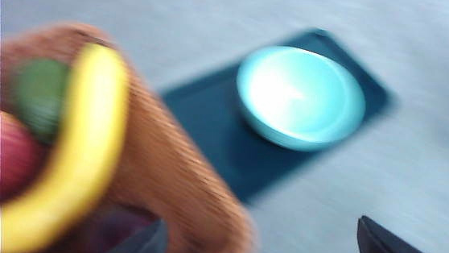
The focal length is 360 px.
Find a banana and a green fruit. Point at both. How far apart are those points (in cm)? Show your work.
Banana: pixel (76, 149), depth ≈ 29.5 cm
Green fruit: pixel (40, 95), depth ≈ 30.9 cm
Offset in the image plane ≈ 5.9 cm
Depth offset = 30.9 − 29.5 = 1.4 cm
Distance = √(offset in the image plane² + depth offset²) = √(5.9² + 1.4²) = 6.1 cm
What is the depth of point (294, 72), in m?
0.43
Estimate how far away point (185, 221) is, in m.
0.32
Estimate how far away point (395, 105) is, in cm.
47.5
